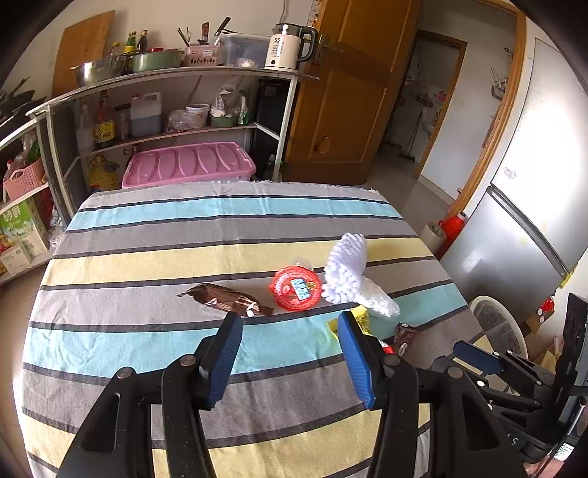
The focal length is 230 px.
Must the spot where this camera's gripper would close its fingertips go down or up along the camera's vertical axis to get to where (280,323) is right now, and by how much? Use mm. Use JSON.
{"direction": "down", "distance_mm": 25}

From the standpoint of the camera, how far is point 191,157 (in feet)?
2.69

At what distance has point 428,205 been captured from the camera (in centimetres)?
181.6

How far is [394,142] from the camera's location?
2801 mm

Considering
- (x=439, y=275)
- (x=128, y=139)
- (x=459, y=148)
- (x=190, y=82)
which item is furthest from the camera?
(x=459, y=148)

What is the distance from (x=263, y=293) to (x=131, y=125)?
108.4 centimetres

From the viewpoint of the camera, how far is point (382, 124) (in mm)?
1315

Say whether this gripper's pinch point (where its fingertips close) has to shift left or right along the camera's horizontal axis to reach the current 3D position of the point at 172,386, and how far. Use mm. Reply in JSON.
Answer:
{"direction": "left", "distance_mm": 39}

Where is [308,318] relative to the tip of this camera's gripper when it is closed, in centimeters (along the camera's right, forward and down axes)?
(1.7, 7.9, 2.3)

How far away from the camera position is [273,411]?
0.14 meters

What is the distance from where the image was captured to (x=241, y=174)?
794 mm

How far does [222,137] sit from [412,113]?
316.1 centimetres

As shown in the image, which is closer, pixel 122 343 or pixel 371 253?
pixel 122 343

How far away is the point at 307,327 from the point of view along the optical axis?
0.20 meters

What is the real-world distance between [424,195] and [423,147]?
60.38 inches

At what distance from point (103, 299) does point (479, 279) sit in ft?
3.45

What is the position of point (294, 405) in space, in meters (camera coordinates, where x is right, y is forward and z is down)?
(0.002, 0.149, 0.116)

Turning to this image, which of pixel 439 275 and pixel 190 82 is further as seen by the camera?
pixel 190 82

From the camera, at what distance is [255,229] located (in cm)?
28.4

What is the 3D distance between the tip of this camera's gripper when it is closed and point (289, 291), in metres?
0.07

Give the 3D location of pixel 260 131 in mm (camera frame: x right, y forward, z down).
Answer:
(-173, 1120, -703)

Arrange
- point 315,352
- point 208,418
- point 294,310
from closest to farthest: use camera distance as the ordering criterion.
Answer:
1. point 208,418
2. point 315,352
3. point 294,310

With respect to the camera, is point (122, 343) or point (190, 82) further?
point (190, 82)

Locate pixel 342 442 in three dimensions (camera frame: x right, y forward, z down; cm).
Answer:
(4.0, 13.0, 14.5)

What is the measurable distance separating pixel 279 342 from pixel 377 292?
109 millimetres

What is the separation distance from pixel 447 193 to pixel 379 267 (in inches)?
97.13

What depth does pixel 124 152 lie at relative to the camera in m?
0.80
